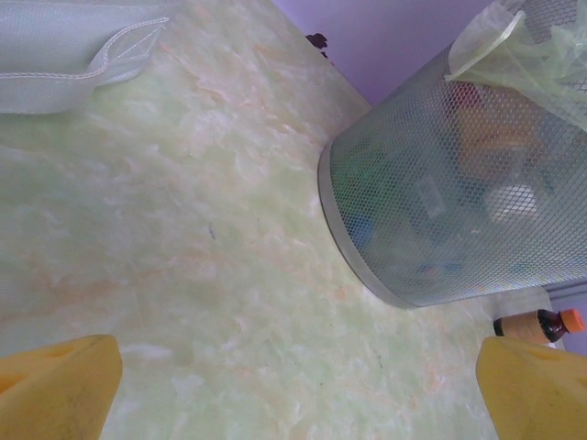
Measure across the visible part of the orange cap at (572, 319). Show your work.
Real size ≈ 2.9 cm
Opposite edges: (568, 310), (577, 332)
Size in the image = √((577 - 568)² + (332 - 310)²) = 24 px
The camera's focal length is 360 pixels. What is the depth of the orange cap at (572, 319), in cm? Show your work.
Distance = focal length · real size / size in the image = 360 · 2.9 / 24 = 43.5 cm
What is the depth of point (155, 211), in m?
0.226
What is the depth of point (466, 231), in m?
0.258
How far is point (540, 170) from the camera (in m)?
0.217
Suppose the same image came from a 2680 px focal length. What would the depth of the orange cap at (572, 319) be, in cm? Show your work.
Distance = focal length · real size / size in the image = 2680 · 2.9 / 24 = 323.8 cm
